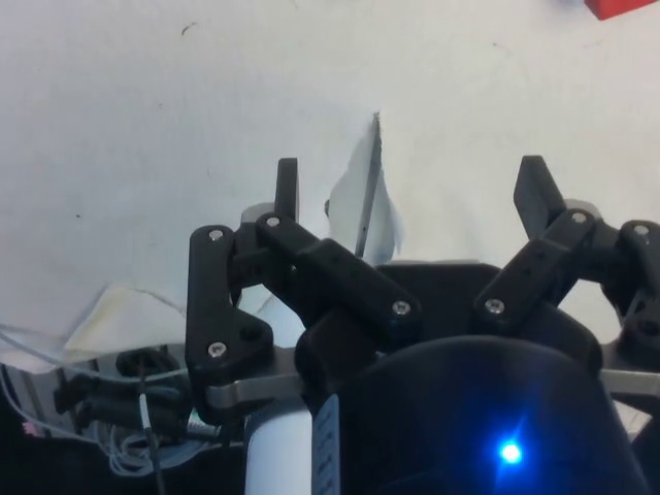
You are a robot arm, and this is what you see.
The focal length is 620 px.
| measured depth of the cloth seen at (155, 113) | 0.506 m |
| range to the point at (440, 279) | 0.151 m |
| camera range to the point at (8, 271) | 0.624 m |
